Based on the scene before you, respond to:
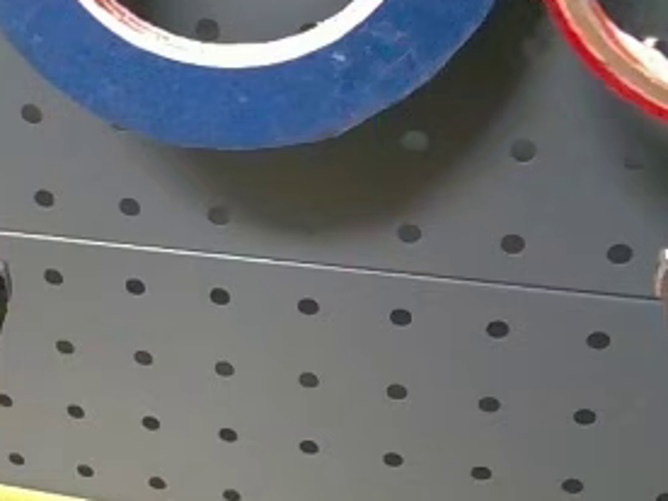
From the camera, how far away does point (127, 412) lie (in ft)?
0.959

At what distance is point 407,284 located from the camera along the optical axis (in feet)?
0.813

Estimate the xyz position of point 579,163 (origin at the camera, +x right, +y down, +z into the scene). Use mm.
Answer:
(55, -20, 220)

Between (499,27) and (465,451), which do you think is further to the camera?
(465,451)

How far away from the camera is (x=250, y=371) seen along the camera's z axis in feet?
0.900

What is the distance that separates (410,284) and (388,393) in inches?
1.52

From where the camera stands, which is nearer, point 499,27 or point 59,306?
point 499,27

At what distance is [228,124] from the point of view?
0.198 metres

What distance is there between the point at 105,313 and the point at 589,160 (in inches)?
5.48

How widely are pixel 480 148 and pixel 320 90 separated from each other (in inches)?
1.83

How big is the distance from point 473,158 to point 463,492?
109 mm

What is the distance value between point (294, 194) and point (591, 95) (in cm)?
7.4

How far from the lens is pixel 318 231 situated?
24.4cm

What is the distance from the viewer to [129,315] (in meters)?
0.271

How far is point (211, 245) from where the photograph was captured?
0.253 metres

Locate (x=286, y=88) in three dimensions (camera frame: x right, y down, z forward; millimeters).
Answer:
(-10, -33, 194)

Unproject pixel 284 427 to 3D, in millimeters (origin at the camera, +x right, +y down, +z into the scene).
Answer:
(-15, 52, 283)

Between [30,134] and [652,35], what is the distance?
151 mm

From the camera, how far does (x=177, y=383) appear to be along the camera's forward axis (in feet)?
0.925

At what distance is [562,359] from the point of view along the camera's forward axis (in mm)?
252
